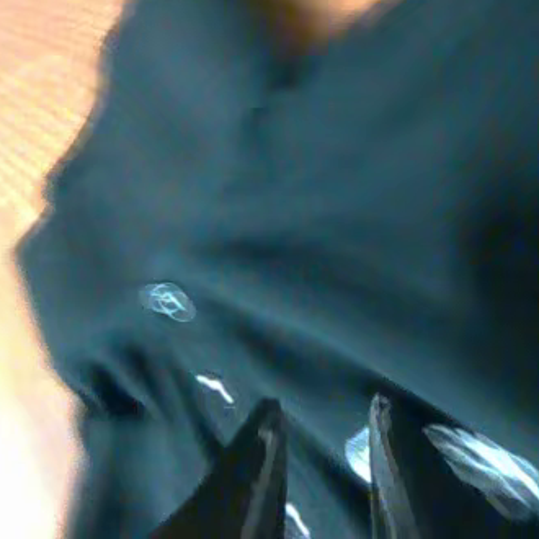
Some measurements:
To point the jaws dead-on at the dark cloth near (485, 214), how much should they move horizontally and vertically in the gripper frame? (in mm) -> 34 mm to the right and 30 mm up
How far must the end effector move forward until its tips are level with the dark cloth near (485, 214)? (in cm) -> 3.3 cm
